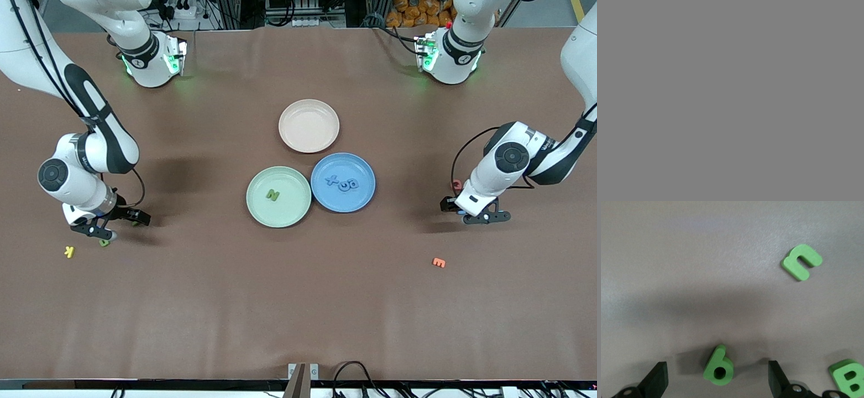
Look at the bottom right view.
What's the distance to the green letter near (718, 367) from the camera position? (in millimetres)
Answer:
154 millimetres
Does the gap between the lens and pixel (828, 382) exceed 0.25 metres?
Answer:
No
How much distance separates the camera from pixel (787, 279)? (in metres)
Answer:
0.142 metres
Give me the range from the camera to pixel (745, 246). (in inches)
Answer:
5.5 inches
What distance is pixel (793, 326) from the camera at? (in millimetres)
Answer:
146 millimetres
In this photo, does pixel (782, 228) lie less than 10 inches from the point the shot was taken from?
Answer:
Yes
